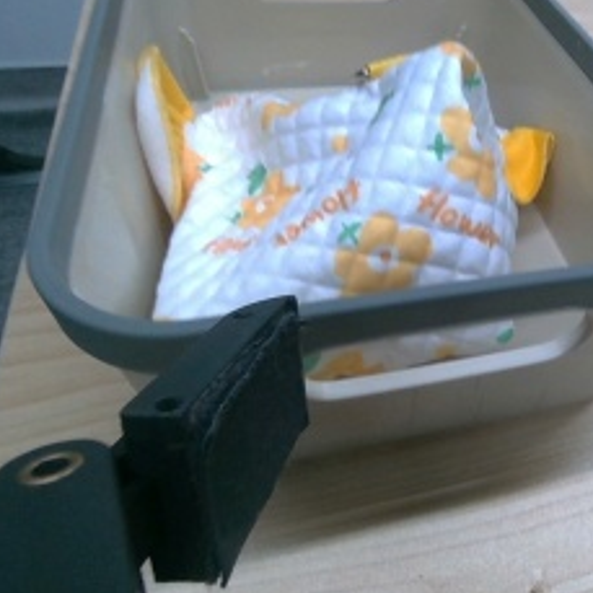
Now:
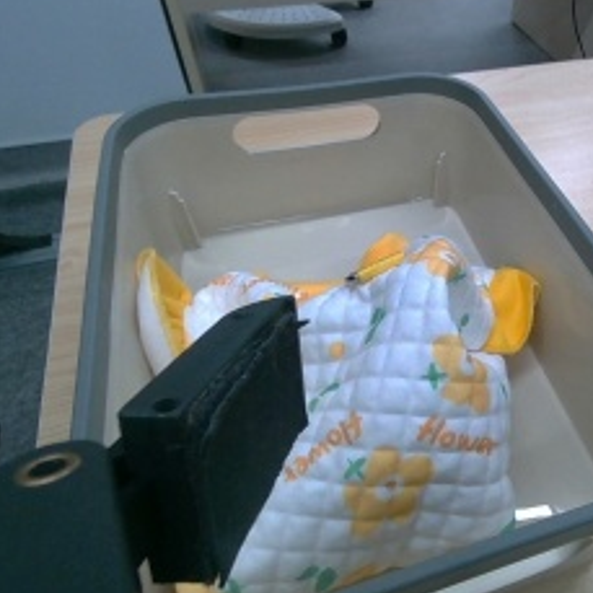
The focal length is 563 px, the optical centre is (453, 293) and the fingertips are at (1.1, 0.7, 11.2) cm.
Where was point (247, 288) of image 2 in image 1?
[251, 102]
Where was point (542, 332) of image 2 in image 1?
[552, 195]
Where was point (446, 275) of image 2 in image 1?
[460, 62]
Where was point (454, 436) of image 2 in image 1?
[456, 215]
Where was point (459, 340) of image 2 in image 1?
[470, 116]
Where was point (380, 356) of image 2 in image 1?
[385, 128]
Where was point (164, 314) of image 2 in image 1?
[165, 117]
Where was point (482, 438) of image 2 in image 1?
[485, 226]
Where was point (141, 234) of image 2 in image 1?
[145, 35]
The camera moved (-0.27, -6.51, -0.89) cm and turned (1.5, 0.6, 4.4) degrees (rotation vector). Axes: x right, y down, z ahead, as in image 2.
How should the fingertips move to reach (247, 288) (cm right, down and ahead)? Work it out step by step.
Same point in image 1: (251, 102)
Lens distortion: small
Corrected for the turn = (251, 102) rotated by (-1.5, -0.6, -4.4) degrees = (233, 134)
Shift in y = 134 - 288 = -154 px
Pixels from centre = 134 - 293 = -159 px
Depth = (focal length × move down - pixels from centre × move ahead) / shift = (563 × (-6.51) - (-159) × (-0.89)) / (-154) = (-3665.13 - 141.51) / (-154) = -3806.64 / (-154) = 24.7 cm
Right of the camera = (x - centre x) × depth / focal length = (247 - 453) × 24.7 / 563 = -9.0 cm
Down from the camera = (y - centre y) × depth / focal length = (288 - 293) × 24.7 / 563 = -0.2 cm
Offset = (right, down, depth) - fingertips = (-9.0, -0.2, 24.7) - (1.1, 0.7, 11.2) = (-10.1, -0.9, 13.5) cm
Would closing now pinch that exact spot? no
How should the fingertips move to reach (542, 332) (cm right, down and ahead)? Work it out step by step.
Same point in image 1: (552, 195)
Lens distortion: small
Corrected for the turn = (552, 195) rotated by (-1.5, -0.6, -4.4) degrees = (538, 203)
Shift in y = 203 - 332 = -129 px
Pixels from centre = 203 - 293 = -90 px
Depth = (focal length × move down - pixels from centre × move ahead) / shift = (563 × (-6.51) - (-90) × (-0.89)) / (-129) = (-3665.13 - 80.1) / (-129) = -3745.23 / (-129) = 29.0 cm
Right of the camera = (x - centre x) × depth / focal length = (542 - 453) × 29.0 / 563 = 4.6 cm
Down from the camera = (y - centre y) × depth / focal length = (332 - 293) × 29.0 / 563 = 2.0 cm
Offset = (right, down, depth) - fingertips = (4.6, 2.0, 29.0) - (1.1, 0.7, 11.2) = (3.5, 1.3, 17.8) cm
Would closing now pinch that exact spot? no
